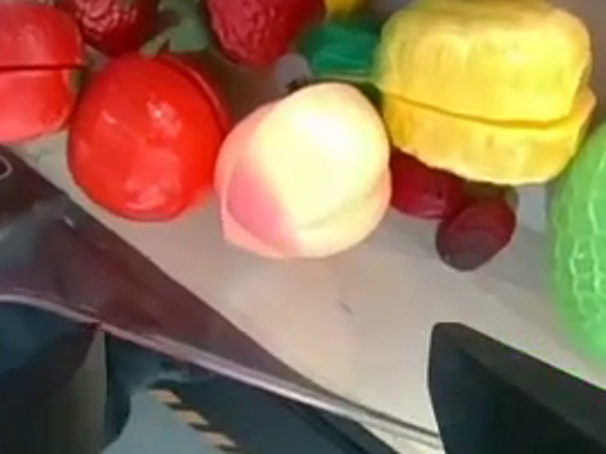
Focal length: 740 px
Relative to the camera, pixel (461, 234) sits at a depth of 22.2 cm.
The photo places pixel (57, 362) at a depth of 8.8 cm.
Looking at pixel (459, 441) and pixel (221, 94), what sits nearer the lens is pixel (459, 441).
